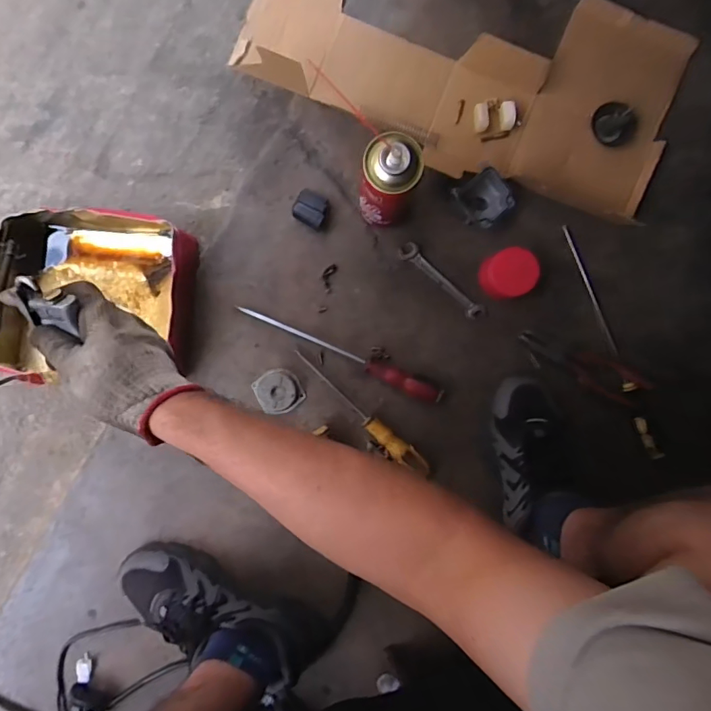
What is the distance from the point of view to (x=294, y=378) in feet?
2.185

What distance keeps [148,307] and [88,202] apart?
0.195 meters

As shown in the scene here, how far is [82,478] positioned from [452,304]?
1.952ft

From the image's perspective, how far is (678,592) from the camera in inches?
9.12

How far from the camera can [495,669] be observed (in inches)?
10.61

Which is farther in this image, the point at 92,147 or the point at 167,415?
the point at 92,147

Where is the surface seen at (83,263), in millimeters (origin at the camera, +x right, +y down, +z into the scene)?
(-398, -135, 691)

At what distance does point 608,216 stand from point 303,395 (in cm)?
49.9

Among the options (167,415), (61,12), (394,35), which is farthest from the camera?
(61,12)

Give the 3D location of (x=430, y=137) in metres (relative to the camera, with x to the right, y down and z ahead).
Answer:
(0.104, -0.304, 0.656)

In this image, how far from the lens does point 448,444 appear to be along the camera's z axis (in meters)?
0.698

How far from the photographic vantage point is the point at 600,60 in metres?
0.646

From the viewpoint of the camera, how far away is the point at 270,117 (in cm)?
67.3

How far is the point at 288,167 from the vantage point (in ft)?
2.160

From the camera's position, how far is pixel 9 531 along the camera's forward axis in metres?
0.687

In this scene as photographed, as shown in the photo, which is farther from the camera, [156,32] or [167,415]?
[156,32]

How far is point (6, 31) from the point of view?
2.409ft

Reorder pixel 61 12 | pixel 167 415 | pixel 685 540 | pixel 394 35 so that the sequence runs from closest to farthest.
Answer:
pixel 685 540 < pixel 167 415 < pixel 394 35 < pixel 61 12

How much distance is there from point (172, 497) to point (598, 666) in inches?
23.66

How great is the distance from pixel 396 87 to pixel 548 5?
0.815 feet

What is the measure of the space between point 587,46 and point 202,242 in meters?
0.607

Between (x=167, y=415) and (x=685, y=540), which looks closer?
(x=685, y=540)

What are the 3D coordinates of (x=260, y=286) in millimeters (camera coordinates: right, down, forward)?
(-135, -98, 668)
